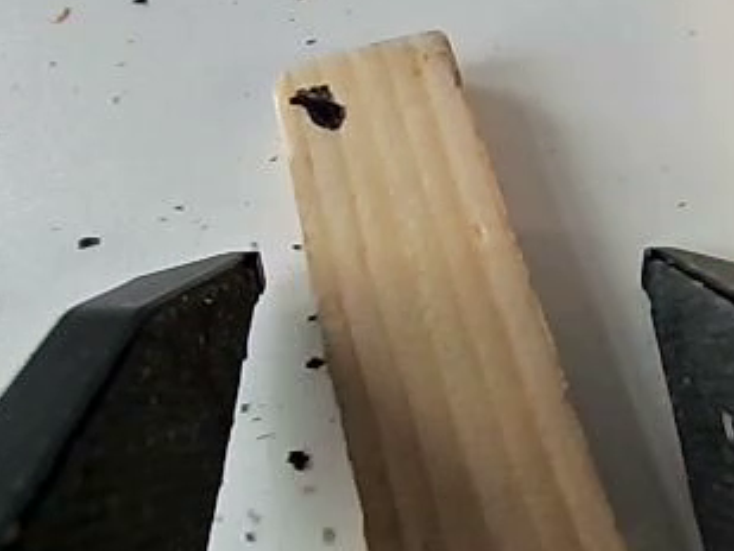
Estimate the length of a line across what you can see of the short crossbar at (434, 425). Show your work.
True span ~ 2.7 cm
Endpoints: (350, 456), (563, 380)
Apparent span = sqrt((563 - 350)**2 + (456 - 380)**2) = 226 px
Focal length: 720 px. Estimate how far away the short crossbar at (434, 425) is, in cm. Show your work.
Distance from the camera = focal length * true span / apparent span = 720 * 2.7 / 226 = 8.6 cm
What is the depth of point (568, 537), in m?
0.08
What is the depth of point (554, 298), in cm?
10.4
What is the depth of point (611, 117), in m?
0.11
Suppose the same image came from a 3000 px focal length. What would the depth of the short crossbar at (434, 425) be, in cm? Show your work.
Distance from the camera = focal length * true span / apparent span = 3000 * 2.7 / 226 = 35.8 cm
